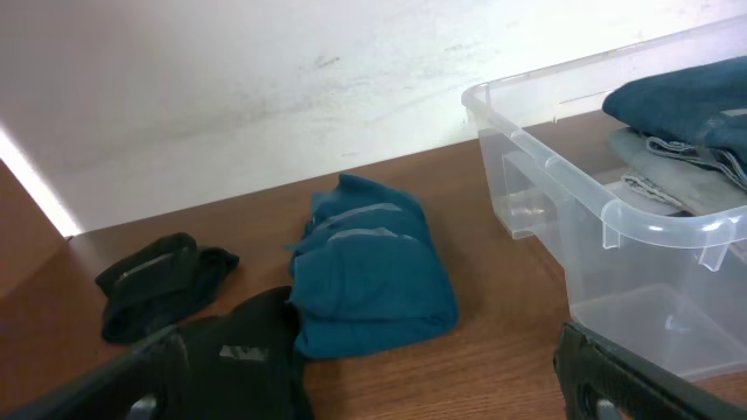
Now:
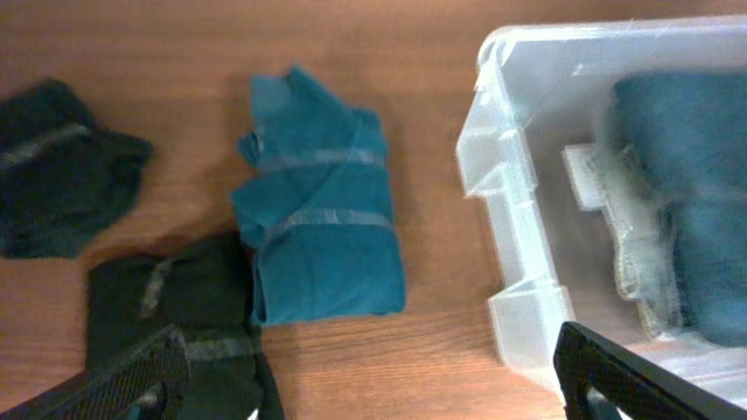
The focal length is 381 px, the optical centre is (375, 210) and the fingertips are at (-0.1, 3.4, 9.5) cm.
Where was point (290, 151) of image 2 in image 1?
[335, 213]
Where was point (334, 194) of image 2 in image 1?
[369, 223]
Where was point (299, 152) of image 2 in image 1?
[342, 212]
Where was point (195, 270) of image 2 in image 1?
[248, 310]
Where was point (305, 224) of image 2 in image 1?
[340, 237]
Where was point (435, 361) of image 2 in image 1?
[521, 387]
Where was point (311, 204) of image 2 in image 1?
[347, 229]
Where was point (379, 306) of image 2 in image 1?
[426, 308]
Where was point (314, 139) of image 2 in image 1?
[355, 204]
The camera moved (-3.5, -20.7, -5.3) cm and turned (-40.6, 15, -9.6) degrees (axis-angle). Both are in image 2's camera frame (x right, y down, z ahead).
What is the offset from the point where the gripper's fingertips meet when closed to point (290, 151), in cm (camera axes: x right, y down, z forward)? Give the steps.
Match in image 1: (335, 213)
Lens distortion: small
Without the rotation = (335, 213) rotated by (40.6, -15, 9.6) degrees = (222, -149)
Shift in y = -149 − 151 = -300 px
Pixels from centre = -149 − 210 = -359 px
Depth = (focal length × move down − pixels from centre × move ahead) / shift = (381 × (-20.7) − (-359) × (-5.3)) / (-300) = (-7886.7 − 1902.7) / (-300) = -9789.4 / (-300) = 32.6 cm
Right of the camera = (x − centre x) × depth / focal length = (290 − 375) × 32.6 / 381 = -7.3 cm
Down from the camera = (y − centre y) × depth / focal length = (151 − 210) × 32.6 / 381 = -5.0 cm
From the fingertips = (right, down, depth) − fingertips = (-7.3, -5.0, 32.6) − (-0.1, 3.4, 9.5) = (-7.2, -8.4, 23.1) cm
Would the fingertips close on that exact spot? no
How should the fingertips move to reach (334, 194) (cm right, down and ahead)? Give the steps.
Match in image 1: (369, 223)
Lens distortion: small
Without the rotation = (369, 223) rotated by (40.6, -15, 9.6) degrees = (271, -115)
Shift in y = -115 − 194 = -309 px
Pixels from centre = -115 − 210 = -325 px
Depth = (focal length × move down − pixels from centre × move ahead) / shift = (381 × (-20.7) − (-325) × (-5.3)) / (-309) = (-7886.7 − 1722.5) / (-309) = -9609.2 / (-309) = 31.1 cm
Right of the camera = (x − centre x) × depth / focal length = (334 − 375) × 31.1 / 381 = -3.3 cm
Down from the camera = (y − centre y) × depth / focal length = (194 − 210) × 31.1 / 381 = -1.3 cm
From the fingertips = (right, down, depth) − fingertips = (-3.3, -1.3, 31.1) − (-0.1, 3.4, 9.5) = (-3.2, -4.7, 21.6) cm
Would the fingertips close on that exact spot? no
